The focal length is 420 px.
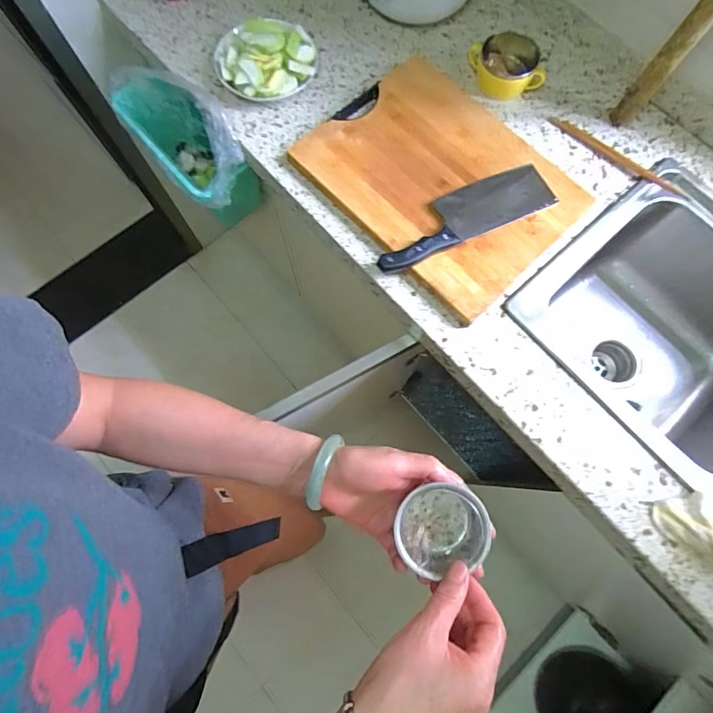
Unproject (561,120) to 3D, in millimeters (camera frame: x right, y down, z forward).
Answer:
(347, -399, 719)

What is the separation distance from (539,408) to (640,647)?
83.8 centimetres

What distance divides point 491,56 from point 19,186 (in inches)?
68.53

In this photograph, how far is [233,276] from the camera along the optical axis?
146.1 cm

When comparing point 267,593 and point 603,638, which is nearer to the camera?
point 603,638

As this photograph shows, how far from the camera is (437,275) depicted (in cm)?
61.8

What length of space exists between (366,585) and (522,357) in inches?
40.18

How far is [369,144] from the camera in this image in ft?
2.21

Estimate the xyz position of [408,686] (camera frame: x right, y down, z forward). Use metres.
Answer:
(0.033, 0.212, 0.273)

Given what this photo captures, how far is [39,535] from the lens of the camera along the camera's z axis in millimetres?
236

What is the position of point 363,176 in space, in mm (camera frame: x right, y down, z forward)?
(11, -279, 657)

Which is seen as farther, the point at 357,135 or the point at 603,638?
the point at 603,638

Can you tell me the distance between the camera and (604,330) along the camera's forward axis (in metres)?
0.86

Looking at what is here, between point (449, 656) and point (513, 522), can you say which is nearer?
point (449, 656)

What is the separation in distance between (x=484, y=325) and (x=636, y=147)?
1.373 ft

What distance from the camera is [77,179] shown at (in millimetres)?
1606

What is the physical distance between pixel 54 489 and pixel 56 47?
3.043ft

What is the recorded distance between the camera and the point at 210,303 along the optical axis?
147.5 centimetres

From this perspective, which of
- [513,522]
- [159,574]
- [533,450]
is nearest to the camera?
[159,574]

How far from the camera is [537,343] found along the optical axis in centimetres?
61.8

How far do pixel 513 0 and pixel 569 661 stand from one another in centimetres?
145.1

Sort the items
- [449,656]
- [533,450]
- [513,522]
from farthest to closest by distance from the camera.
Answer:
[513,522]
[533,450]
[449,656]

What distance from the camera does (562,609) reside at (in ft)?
3.76
